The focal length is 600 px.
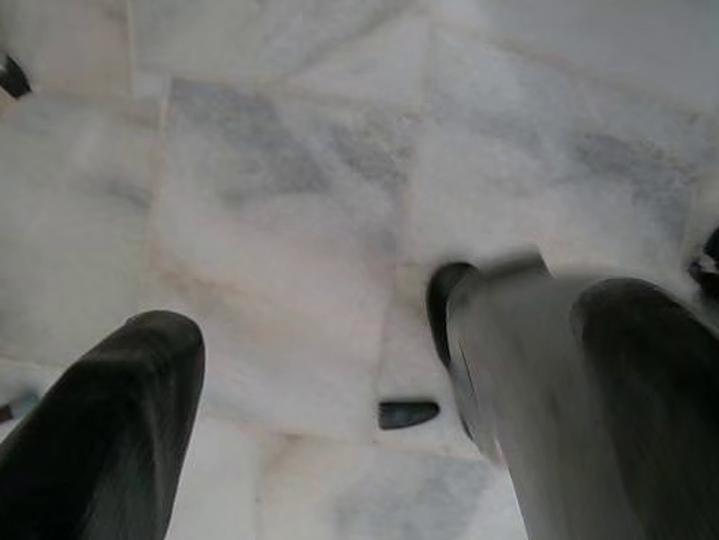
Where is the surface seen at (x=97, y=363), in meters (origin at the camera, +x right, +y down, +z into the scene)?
(-0.033, 0.012, 0.074)

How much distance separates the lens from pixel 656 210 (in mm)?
599

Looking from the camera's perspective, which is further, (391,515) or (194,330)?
(391,515)

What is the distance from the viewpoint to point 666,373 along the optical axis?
0.251 ft

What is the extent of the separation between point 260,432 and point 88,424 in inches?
23.93

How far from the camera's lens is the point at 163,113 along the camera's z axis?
62.3cm

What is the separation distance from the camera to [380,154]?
1.995 ft

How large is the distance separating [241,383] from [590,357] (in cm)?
57.7

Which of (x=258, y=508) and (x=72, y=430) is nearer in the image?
(x=72, y=430)

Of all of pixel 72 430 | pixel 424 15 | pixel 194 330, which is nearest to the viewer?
pixel 72 430

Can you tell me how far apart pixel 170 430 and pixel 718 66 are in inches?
26.02

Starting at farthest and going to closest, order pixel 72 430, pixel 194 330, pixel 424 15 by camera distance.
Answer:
pixel 424 15, pixel 194 330, pixel 72 430

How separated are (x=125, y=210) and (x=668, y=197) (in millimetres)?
559

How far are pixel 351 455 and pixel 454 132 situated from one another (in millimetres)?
355

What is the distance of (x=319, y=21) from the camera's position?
602 millimetres

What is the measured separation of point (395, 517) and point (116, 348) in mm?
621

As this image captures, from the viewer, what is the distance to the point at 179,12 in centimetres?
61.3

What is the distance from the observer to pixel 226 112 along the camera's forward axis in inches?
24.30

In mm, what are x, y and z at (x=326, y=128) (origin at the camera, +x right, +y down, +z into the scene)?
(-33, -142, 610)

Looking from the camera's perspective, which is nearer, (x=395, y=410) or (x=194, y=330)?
(x=194, y=330)

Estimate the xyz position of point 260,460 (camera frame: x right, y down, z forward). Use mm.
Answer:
(-109, 211, 646)

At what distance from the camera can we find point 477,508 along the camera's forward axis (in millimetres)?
631

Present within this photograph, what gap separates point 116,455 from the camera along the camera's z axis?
0.063m
